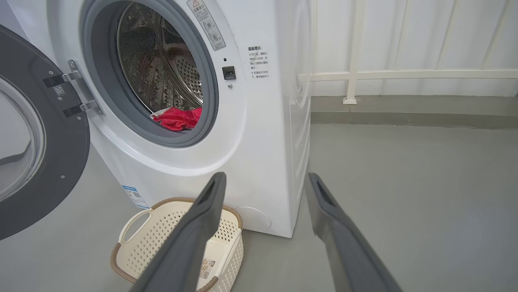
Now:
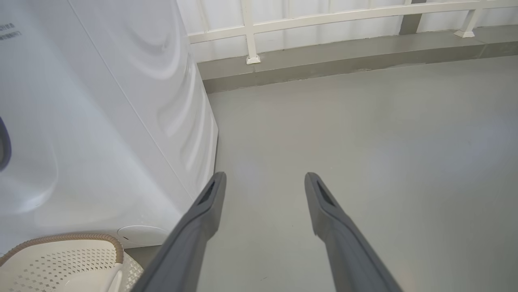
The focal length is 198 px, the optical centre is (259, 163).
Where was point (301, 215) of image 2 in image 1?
[382, 246]
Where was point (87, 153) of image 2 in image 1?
[259, 147]
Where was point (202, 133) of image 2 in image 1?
[304, 153]
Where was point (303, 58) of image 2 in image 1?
[400, 106]
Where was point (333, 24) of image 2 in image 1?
[438, 79]
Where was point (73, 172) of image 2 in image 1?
[241, 156]
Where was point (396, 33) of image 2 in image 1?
[512, 95]
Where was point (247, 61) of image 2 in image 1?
[344, 102]
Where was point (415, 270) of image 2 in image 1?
out of view
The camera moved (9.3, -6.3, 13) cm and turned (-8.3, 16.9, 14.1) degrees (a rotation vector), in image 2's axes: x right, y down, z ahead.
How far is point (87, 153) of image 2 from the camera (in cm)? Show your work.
Same point in image 1: (259, 147)
Lens distortion: small
Without the rotation = (259, 147) rotated by (8.3, -16.9, -14.1) degrees = (191, 124)
Disparity in x = 191 - 87 = 104 px
Pixels from centre = 191 - 259 = -68 px
Depth = (focal length × move right - pixels from centre × move ahead) / disparity = (198 × 9.3 - (-68) × 13) / 104 = (1841.4 - (-884)) / 104 = 2725.4 / 104 = 26.2 cm
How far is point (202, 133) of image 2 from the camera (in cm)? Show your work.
Same point in image 1: (304, 153)
Lens distortion: small
Without the rotation = (304, 153) rotated by (8.3, -16.9, -14.1) degrees = (238, 121)
Disparity in x = 238 - 202 = 36 px
Pixels from centre = 238 - 259 = -21 px
Depth = (focal length × move right - pixels from centre × move ahead) / disparity = (198 × 9.3 - (-21) × 13) / 36 = (1841.4 - (-273)) / 36 = 2114.4 / 36 = 58.7 cm
